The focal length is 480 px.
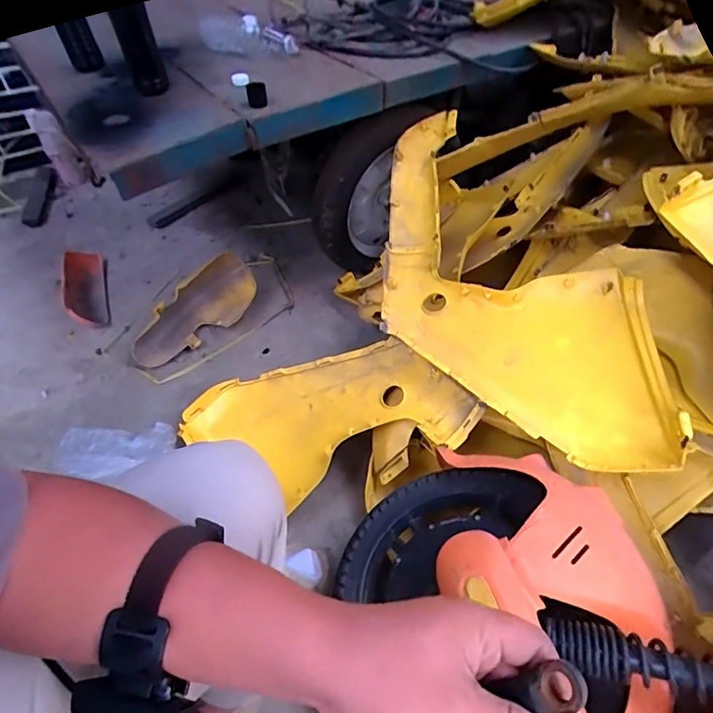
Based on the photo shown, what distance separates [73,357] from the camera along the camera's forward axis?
45.38 inches

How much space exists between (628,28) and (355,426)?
1316 millimetres

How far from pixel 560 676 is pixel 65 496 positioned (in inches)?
11.92

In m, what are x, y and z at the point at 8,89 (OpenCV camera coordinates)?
(-0.911, -0.699, 1.246)

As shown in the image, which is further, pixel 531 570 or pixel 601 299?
pixel 601 299

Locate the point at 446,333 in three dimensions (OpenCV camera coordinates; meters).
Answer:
(0.166, -0.042, 0.876)

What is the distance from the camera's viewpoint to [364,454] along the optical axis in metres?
0.921

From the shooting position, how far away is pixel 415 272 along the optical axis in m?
0.961

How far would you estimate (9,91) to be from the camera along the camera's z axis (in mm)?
1272

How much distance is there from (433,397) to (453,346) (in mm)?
99

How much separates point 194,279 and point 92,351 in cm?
30.1

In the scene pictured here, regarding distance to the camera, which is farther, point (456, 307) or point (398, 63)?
point (398, 63)

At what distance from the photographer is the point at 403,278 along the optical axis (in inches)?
37.48

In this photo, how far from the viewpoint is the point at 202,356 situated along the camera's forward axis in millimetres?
1167

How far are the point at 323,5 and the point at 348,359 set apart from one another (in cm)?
111.5

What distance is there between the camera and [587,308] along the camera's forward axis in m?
0.823

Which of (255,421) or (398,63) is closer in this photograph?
(255,421)

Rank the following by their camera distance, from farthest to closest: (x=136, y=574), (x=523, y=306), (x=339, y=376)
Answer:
(x=339, y=376), (x=523, y=306), (x=136, y=574)

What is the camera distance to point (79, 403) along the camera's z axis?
107.8 cm

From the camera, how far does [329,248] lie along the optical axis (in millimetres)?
1279

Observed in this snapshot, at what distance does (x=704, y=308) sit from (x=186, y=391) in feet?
3.429

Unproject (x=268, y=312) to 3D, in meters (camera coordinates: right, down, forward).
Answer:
(-0.231, -0.116, 1.255)

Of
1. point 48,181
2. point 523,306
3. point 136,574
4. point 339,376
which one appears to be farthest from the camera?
point 48,181
